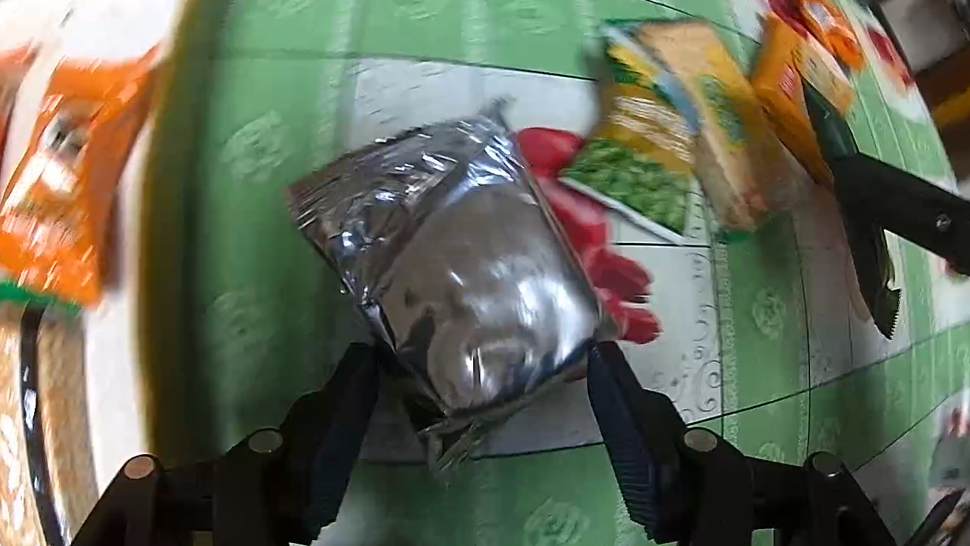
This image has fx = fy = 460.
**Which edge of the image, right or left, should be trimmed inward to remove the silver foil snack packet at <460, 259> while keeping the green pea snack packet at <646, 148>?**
left

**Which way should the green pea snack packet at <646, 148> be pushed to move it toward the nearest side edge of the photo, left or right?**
right

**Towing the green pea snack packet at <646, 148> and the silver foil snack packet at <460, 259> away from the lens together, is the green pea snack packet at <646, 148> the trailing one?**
no

